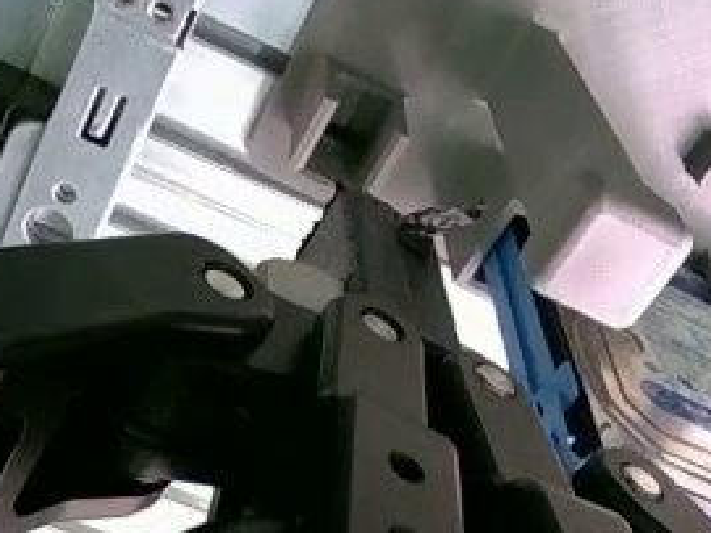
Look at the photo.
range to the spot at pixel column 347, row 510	0.083 meters.
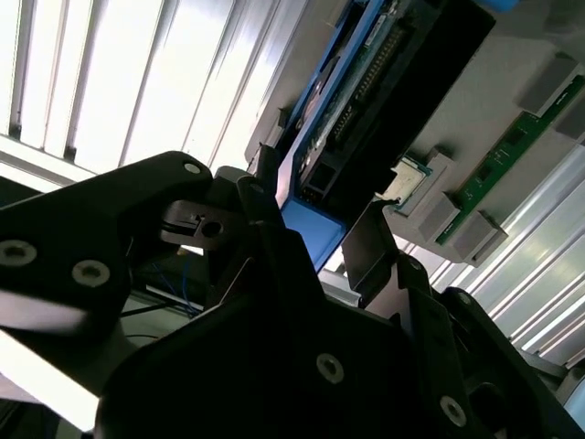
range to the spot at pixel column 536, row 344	0.366 meters.
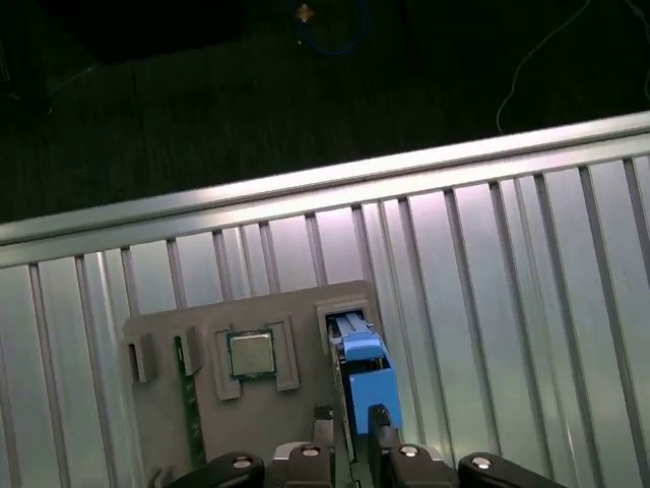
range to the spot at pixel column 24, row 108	1.151 meters.
